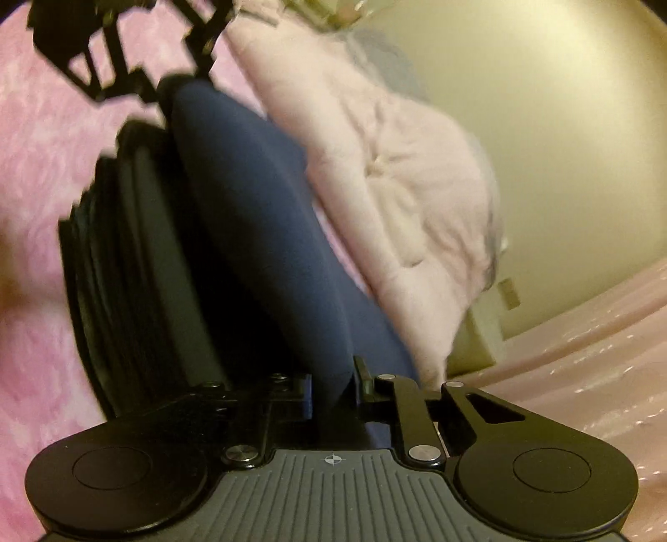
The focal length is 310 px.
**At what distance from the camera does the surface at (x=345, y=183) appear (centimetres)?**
71 cm.

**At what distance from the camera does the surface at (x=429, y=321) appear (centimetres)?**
76 cm.

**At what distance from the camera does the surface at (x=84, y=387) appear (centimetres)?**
21 cm.

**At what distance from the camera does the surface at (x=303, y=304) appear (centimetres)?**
10 cm.

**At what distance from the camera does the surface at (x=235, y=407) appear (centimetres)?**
8 cm.

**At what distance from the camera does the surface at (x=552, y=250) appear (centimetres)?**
134 cm.

